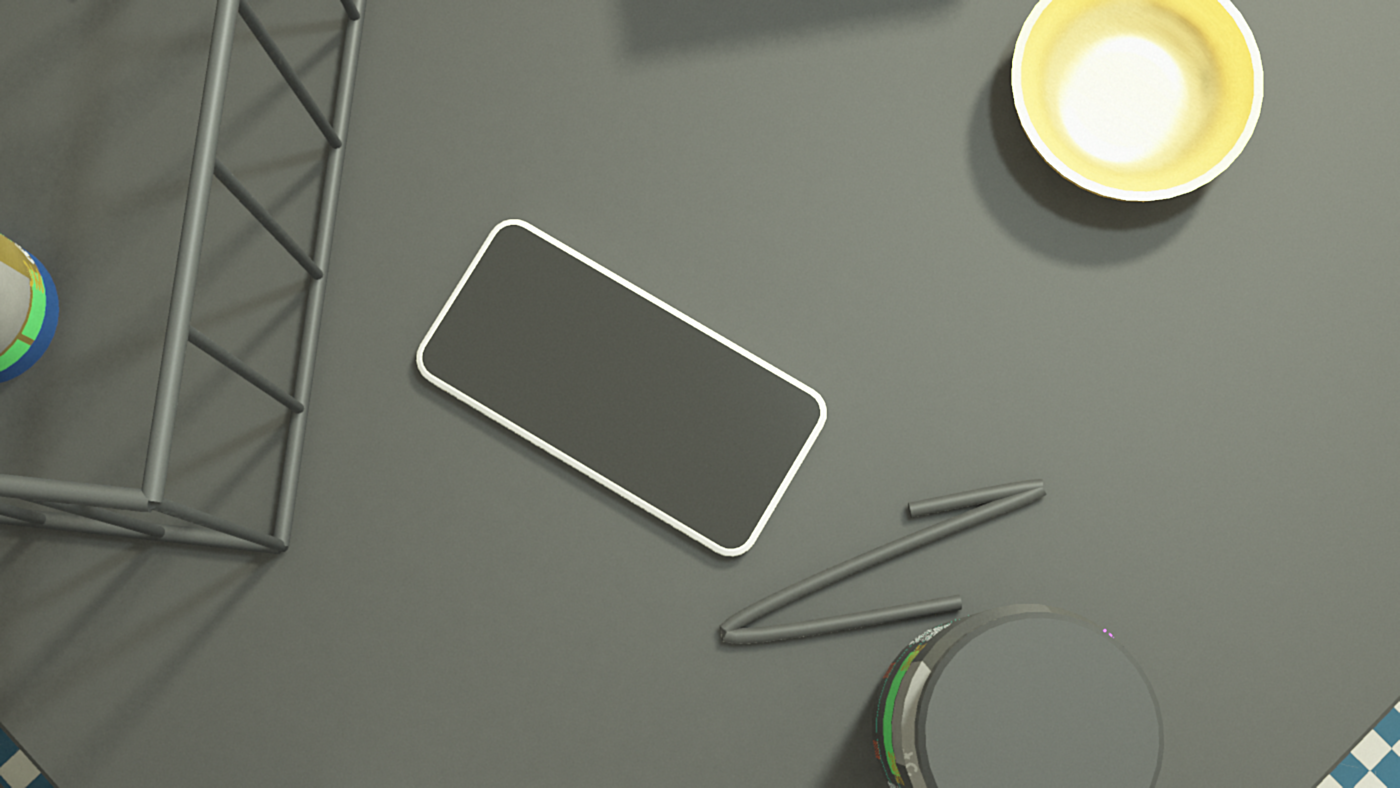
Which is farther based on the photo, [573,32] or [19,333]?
[573,32]

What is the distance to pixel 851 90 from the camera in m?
0.739

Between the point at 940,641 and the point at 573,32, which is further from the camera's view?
the point at 573,32

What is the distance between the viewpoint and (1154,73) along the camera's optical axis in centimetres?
73.5

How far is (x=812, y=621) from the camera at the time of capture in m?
0.702

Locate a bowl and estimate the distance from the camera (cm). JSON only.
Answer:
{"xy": [1137, 92], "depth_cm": 73.4}

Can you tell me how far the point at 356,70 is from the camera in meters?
0.736

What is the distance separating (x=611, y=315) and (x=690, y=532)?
0.288 ft

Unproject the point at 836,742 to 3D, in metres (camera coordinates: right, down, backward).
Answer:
(0.051, 0.129, -0.700)

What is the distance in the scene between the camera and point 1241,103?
2.351ft

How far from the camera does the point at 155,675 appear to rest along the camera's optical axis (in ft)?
2.313

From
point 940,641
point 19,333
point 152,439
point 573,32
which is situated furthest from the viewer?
point 573,32

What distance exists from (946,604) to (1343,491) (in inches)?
6.20

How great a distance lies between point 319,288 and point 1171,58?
0.342 meters

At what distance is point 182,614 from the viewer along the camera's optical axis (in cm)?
70.8

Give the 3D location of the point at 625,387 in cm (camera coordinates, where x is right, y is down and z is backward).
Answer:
(-2.8, -0.2, -71.3)

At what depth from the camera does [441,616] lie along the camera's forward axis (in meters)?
0.708

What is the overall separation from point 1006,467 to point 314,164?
29.2cm
